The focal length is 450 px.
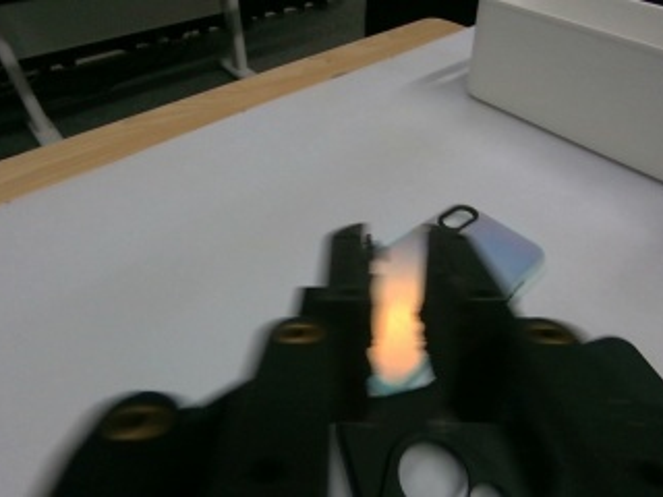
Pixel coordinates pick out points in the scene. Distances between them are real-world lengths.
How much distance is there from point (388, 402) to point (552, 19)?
31.8 centimetres

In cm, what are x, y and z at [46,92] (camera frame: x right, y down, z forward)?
(-109.2, -60.1, 177.3)

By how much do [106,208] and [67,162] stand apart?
4.34 inches

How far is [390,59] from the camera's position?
19.91 inches

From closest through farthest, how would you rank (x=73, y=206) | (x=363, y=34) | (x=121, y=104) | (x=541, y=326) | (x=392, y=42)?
(x=541, y=326) → (x=73, y=206) → (x=392, y=42) → (x=121, y=104) → (x=363, y=34)

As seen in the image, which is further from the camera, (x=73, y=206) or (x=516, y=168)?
(x=516, y=168)

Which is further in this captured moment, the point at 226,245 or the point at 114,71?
the point at 114,71

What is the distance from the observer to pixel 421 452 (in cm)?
19.5

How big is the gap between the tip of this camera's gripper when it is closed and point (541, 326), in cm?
4.6

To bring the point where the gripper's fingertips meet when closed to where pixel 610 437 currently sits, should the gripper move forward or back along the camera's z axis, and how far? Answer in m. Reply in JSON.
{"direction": "back", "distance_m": 0.062}

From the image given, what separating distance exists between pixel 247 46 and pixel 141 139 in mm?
1902

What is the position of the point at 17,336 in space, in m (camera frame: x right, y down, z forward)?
(-0.169, 0.047, 0.249)

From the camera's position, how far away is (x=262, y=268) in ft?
0.927

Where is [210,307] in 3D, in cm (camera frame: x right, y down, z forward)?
(-6.9, 3.4, 26.1)

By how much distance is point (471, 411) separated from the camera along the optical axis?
0.080 m

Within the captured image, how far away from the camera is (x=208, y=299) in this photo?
0.266 m

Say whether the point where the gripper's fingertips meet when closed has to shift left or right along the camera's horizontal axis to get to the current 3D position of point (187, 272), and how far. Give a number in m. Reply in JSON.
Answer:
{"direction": "left", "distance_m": 0.104}

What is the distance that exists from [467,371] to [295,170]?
295mm

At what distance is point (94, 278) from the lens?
27.8cm

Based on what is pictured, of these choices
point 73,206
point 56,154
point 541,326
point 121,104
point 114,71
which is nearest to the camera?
point 541,326

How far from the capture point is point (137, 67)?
6.356 feet

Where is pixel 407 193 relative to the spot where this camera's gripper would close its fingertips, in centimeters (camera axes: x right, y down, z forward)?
(4.2, -4.9, 22.3)

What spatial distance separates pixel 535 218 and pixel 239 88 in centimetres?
34.4

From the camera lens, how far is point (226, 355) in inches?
9.41

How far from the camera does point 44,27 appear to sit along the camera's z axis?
1383mm

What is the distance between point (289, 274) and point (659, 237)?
25.7 centimetres

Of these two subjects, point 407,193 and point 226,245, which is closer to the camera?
point 226,245
